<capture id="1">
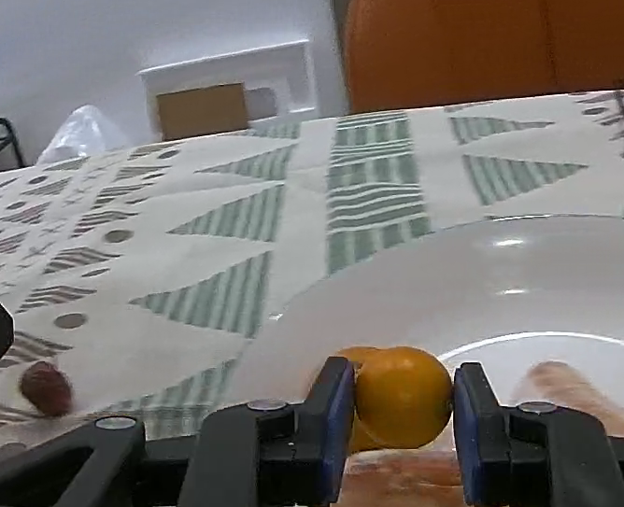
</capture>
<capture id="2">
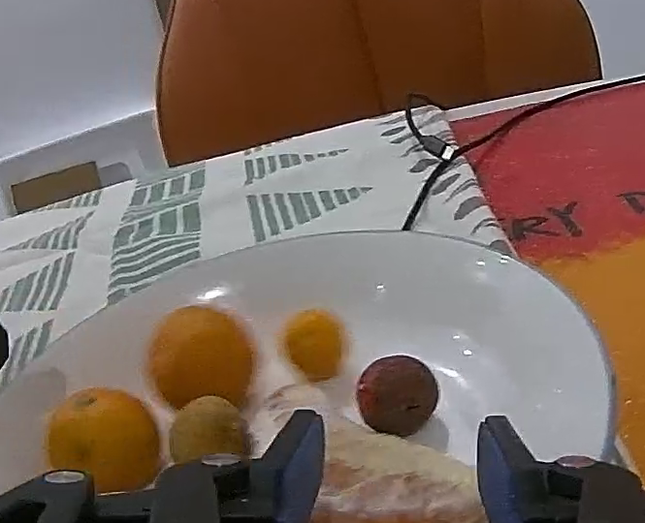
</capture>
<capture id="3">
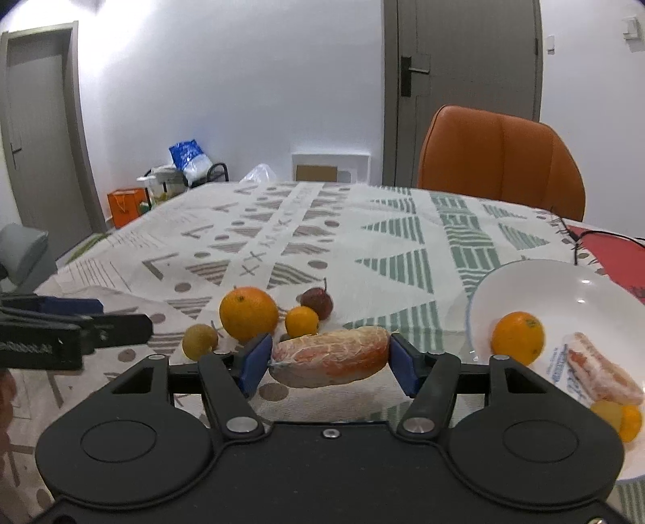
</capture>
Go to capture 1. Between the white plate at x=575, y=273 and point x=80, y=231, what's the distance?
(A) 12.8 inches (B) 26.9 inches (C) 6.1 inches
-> A
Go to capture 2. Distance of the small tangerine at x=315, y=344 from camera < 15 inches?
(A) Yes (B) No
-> A
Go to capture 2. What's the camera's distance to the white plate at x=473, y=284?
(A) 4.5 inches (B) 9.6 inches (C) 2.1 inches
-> B
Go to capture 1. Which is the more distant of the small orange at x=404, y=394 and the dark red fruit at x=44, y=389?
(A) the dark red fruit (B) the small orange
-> A
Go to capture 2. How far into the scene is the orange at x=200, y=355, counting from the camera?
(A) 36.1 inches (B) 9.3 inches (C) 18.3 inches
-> B
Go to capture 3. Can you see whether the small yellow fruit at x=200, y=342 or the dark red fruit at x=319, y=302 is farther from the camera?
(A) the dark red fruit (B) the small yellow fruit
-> A
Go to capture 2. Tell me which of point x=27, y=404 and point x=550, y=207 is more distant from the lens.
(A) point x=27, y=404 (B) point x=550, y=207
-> B
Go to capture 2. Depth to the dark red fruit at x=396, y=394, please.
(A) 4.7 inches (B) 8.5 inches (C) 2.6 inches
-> B
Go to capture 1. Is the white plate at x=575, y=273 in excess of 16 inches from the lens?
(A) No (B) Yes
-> A
